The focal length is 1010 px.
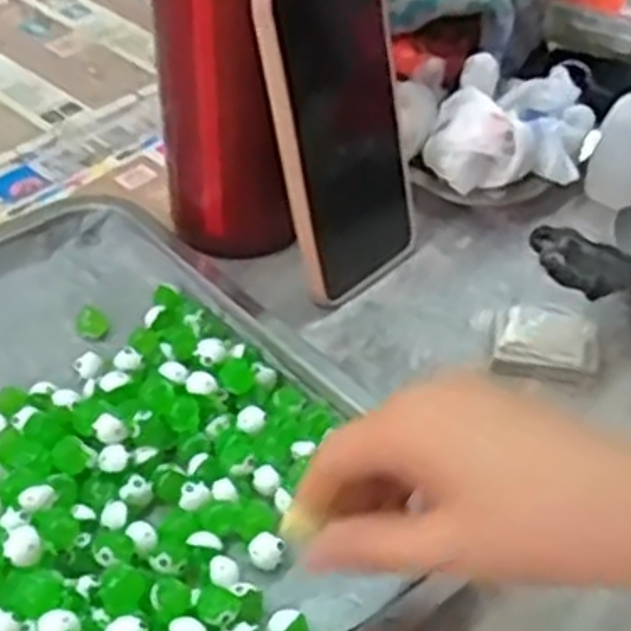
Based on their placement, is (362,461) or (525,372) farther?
(525,372)

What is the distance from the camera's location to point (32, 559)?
362 mm

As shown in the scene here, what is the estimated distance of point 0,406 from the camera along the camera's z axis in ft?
1.47

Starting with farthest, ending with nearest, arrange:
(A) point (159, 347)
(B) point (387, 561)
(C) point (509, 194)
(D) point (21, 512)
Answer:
(C) point (509, 194)
(A) point (159, 347)
(D) point (21, 512)
(B) point (387, 561)

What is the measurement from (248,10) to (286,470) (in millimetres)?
204

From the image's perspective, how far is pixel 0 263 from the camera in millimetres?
526

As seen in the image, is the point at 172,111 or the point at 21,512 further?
the point at 172,111

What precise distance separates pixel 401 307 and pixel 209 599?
20.9 centimetres

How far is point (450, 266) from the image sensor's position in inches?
21.65

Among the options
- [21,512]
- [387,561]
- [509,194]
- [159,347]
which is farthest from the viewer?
[509,194]

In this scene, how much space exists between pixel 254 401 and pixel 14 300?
0.478ft

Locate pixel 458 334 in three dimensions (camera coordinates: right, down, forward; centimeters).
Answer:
(7.2, 1.0, 51.2)

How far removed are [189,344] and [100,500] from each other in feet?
0.30

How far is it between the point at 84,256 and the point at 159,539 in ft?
0.64

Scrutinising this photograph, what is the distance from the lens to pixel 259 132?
0.50 metres

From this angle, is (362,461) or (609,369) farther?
(609,369)

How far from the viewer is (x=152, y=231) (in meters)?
0.53

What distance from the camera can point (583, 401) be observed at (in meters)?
0.48

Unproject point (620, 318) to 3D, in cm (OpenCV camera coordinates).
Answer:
(15.4, 0.3, 51.7)

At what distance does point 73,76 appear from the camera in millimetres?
692

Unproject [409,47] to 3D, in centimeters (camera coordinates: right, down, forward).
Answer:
(5.3, -15.0, 58.8)

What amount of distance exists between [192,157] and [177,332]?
102mm

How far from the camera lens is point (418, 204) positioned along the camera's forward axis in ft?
1.89
